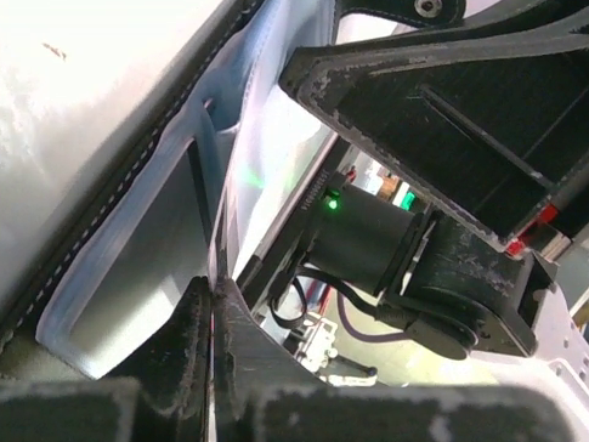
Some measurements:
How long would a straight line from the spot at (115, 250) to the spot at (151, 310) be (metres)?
Around 0.041 metres
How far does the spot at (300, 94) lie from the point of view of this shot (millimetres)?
Around 155 millimetres
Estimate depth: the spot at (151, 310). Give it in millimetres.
Around 145 millimetres
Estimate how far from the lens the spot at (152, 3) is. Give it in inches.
Around 3.7 inches
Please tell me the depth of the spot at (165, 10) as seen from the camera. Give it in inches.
Around 4.0 inches
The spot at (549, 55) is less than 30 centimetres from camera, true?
Yes
